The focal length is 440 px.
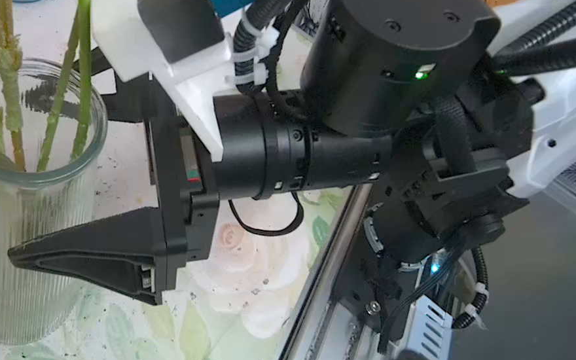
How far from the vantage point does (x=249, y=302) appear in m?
0.411

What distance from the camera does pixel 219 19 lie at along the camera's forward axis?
0.165 metres

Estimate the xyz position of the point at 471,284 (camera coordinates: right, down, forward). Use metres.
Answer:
(0.183, 0.099, 0.549)

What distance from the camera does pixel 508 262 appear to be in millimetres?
604

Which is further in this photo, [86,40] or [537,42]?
[537,42]

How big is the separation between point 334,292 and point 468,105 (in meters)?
0.235

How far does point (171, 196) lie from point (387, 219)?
32.4cm

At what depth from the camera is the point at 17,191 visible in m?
0.181

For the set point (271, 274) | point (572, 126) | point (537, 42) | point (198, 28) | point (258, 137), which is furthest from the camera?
point (271, 274)

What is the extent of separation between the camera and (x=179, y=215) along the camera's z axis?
7.63 inches

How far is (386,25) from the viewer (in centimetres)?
18.5

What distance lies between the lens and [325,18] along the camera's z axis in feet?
0.657

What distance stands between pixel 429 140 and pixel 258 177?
10.4cm

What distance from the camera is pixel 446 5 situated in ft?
0.651

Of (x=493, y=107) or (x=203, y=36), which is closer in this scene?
(x=203, y=36)

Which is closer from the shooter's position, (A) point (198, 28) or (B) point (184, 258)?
(A) point (198, 28)

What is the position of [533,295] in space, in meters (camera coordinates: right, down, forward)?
(0.257, 0.114, 0.591)

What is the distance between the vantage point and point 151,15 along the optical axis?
0.494 ft

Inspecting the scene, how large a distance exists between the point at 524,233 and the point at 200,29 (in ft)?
1.921

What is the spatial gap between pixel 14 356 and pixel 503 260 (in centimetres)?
52.8

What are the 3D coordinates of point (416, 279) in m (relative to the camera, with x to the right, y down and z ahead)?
(0.120, 0.090, 0.505)

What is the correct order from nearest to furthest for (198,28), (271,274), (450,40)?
(198,28) < (450,40) < (271,274)

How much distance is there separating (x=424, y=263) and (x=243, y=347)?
22.2 centimetres
